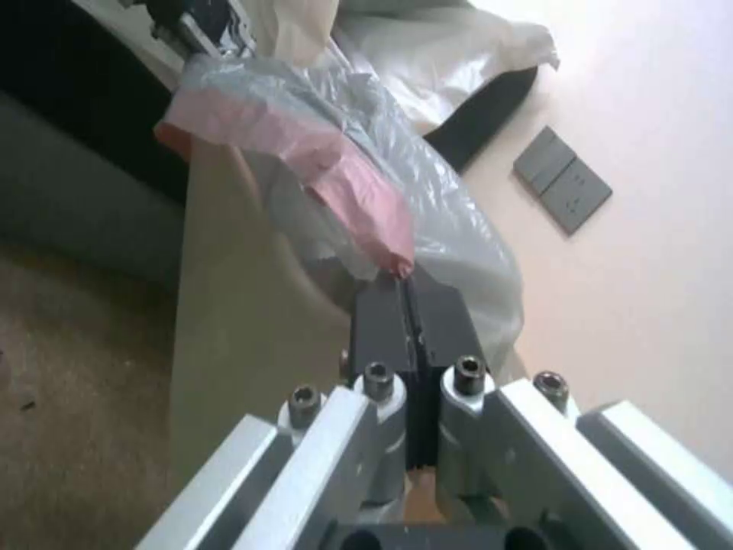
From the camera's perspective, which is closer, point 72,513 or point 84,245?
point 72,513

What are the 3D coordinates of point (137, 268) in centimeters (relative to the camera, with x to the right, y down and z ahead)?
(-47.0, -0.8, 75.2)

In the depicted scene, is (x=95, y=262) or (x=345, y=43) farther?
(x=95, y=262)

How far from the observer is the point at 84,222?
65.2 centimetres

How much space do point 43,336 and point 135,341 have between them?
14.3 cm

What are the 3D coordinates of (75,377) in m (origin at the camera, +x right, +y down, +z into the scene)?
(-0.470, 0.126, 0.590)

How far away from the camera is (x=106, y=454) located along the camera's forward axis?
571 mm

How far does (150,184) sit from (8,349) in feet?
0.896

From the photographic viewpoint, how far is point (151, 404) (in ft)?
2.194

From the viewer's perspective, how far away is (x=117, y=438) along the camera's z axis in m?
0.594

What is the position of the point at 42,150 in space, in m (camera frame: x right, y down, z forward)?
(-0.496, -0.141, 0.558)

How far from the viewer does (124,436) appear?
604 mm

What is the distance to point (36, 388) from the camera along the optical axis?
541mm

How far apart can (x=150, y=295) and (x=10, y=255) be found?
22.7 cm

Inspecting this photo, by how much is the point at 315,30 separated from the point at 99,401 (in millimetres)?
567

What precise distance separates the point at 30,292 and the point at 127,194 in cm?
18.8

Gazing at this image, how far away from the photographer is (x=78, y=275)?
68.0cm

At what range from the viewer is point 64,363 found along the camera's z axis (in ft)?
1.925

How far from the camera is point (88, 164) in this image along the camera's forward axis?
0.596 metres

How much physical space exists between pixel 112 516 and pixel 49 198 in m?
0.396
